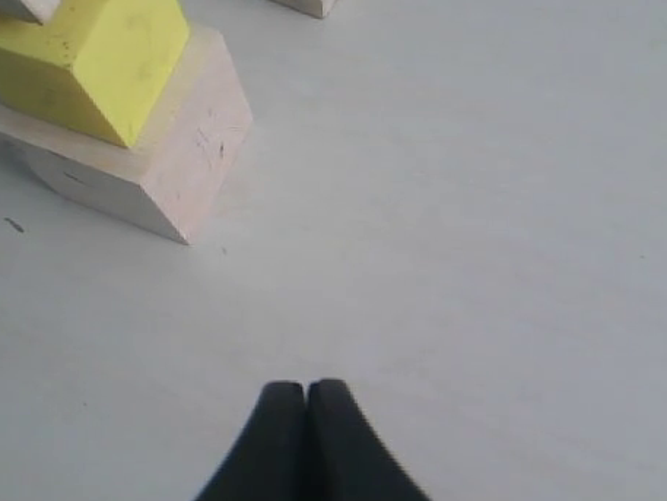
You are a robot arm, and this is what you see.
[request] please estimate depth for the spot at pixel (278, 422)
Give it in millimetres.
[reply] In this image, the depth of the spot at pixel (278, 422) is roughly 97 mm.
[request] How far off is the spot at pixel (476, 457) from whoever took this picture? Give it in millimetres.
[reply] Relative to the camera, the spot at pixel (476, 457) sits at a depth of 320 mm.
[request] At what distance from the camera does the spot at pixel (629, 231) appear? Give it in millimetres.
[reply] The estimated depth of the spot at pixel (629, 231) from the camera is 348 mm.
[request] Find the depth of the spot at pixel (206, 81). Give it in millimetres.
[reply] The distance between the lens and the spot at pixel (206, 81) is 313 mm.
